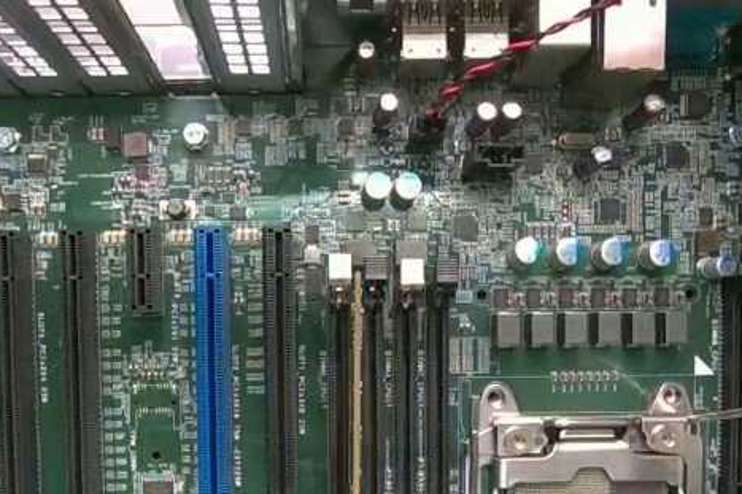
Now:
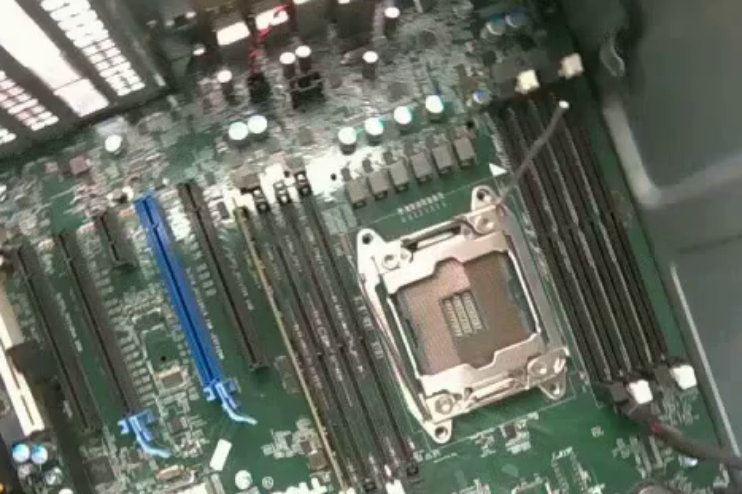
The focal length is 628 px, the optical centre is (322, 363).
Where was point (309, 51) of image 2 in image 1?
[518, 112]
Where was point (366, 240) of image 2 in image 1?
[493, 398]
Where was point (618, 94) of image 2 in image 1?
out of view
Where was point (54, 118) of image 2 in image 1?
[122, 69]
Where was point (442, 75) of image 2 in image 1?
[679, 212]
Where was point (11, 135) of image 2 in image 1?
[51, 71]
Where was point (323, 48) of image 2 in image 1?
[532, 112]
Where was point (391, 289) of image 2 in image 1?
[505, 482]
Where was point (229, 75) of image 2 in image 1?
[394, 102]
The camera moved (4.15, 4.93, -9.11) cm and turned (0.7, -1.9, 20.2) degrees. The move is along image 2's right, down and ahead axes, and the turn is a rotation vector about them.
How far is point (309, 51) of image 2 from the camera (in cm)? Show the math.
Match in image 1: (518, 112)
Lens distortion: small
Without the rotation = (518, 112) rotated by (-0.7, 1.9, -20.2) degrees = (441, 63)
Shift in x = 441 - 309 = 132 px
Pixels from centre = 441 - 322 = 119 px
Depth = (focal length · move right - pixels from centre · move ahead) / shift = (628 · 4.15 - 119 · (-9.11)) / 132 = (2606.2 - (-1084.09)) / 132 = 3690.29 / 132 = 28.0 cm
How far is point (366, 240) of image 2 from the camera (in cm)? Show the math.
Match in image 1: (493, 398)
Lens distortion: small
Without the rotation = (493, 398) rotated by (-0.7, 1.9, -20.2) degrees = (518, 340)
Shift in x = 518 - 366 = 152 px
Pixels from centre = 518 - 322 = 196 px
Depth = (focal length · move right - pixels from centre · move ahead) / shift = (628 · 4.15 - 196 · (-9.11)) / 152 = (2606.2 - (-1785.56)) / 152 = 4391.76 / 152 = 28.9 cm
